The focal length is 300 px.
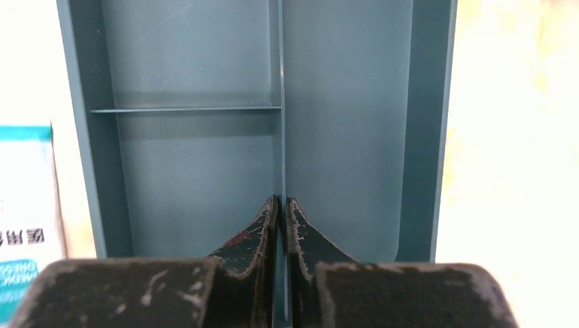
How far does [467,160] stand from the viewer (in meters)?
0.198

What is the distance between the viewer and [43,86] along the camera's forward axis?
4.94 inches

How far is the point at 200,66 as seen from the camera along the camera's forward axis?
0.457ft

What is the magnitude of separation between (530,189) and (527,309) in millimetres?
107

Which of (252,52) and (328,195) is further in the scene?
(328,195)

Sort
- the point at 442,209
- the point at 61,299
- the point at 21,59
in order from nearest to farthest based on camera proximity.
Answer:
the point at 61,299 < the point at 21,59 < the point at 442,209

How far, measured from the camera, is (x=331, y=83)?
6.10 inches

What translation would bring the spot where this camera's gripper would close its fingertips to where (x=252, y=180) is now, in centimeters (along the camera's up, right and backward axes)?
(1.3, -1.5, -0.7)

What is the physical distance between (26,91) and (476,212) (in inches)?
10.50

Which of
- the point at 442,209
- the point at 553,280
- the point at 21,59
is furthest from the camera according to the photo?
the point at 553,280

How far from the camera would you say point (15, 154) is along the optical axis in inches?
4.98

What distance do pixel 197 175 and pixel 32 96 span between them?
76mm

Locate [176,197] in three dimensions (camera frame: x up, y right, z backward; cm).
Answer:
(-1.6, -5.7, -14.9)

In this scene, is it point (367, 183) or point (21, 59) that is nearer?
point (21, 59)

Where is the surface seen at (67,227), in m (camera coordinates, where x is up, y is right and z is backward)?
(-0.029, -0.105, -0.138)

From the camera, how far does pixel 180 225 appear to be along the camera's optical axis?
15.2 centimetres

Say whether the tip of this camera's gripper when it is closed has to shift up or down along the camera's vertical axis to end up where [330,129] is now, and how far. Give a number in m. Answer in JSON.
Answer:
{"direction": "up", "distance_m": 0.040}

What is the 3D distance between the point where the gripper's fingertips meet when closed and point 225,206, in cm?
3.0

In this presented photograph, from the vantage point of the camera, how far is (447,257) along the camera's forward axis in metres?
0.209

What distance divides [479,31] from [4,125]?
255 millimetres

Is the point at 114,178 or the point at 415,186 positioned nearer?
the point at 114,178

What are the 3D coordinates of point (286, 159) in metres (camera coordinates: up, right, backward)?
(0.003, -0.002, -0.157)

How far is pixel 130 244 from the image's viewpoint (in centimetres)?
14.6

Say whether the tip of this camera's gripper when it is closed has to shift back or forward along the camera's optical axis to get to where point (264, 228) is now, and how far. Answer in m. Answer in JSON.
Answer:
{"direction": "back", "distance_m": 0.046}

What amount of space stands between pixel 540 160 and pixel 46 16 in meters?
0.309

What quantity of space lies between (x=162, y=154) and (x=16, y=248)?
3.00 inches

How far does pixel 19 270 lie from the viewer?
0.442 ft
